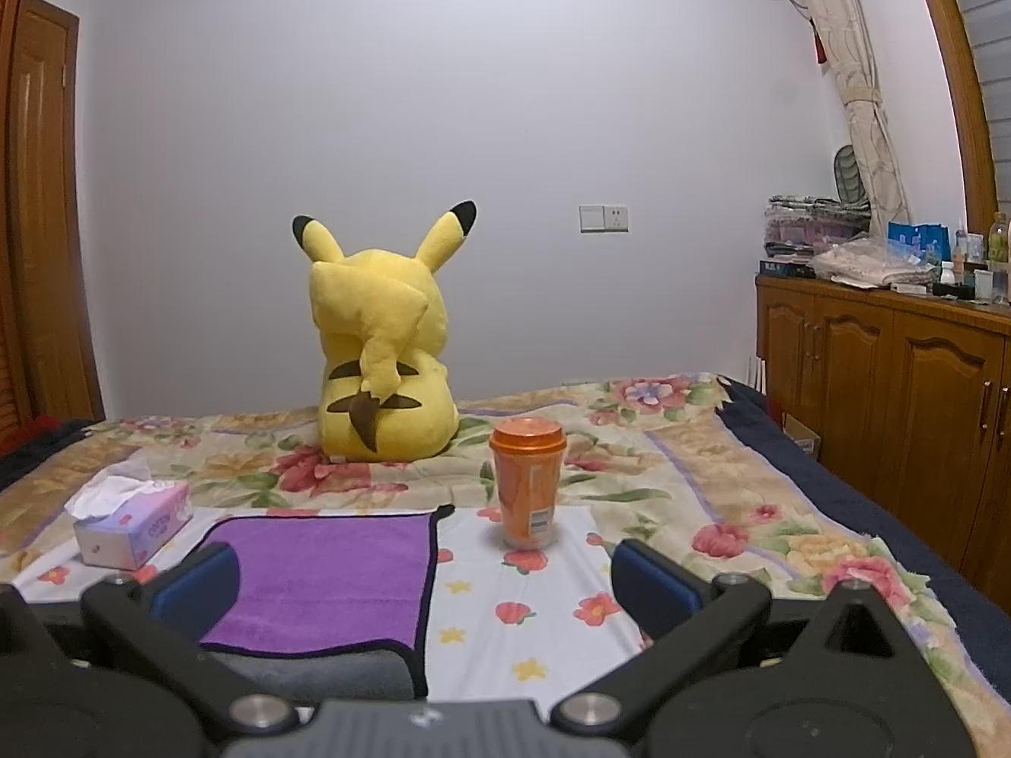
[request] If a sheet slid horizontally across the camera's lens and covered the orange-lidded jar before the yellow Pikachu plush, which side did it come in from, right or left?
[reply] right
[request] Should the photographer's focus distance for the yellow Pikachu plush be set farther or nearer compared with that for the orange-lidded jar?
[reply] farther
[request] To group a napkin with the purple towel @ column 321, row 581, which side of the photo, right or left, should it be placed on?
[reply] left
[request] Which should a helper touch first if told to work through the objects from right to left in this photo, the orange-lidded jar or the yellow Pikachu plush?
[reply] the orange-lidded jar
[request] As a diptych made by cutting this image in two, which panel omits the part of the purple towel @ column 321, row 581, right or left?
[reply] right
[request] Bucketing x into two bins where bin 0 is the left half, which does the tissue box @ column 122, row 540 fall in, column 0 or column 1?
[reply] column 0
